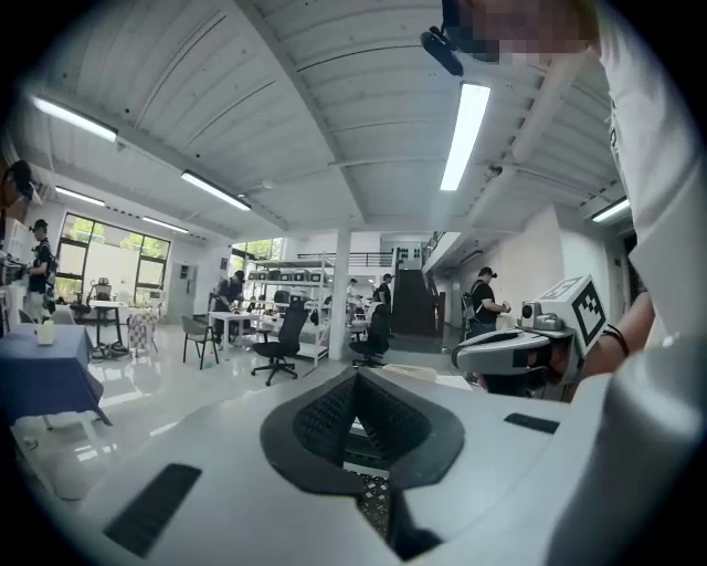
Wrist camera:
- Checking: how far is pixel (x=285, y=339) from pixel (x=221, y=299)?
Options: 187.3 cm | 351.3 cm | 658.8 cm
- 187.3 cm
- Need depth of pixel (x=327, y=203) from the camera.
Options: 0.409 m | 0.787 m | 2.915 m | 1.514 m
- 2.915 m
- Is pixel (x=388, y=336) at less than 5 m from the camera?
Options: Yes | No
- Yes
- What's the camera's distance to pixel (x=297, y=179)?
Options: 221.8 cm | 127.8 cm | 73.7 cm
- 221.8 cm
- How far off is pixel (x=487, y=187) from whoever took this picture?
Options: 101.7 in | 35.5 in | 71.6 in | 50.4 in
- 71.6 in
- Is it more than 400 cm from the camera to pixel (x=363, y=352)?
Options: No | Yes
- No
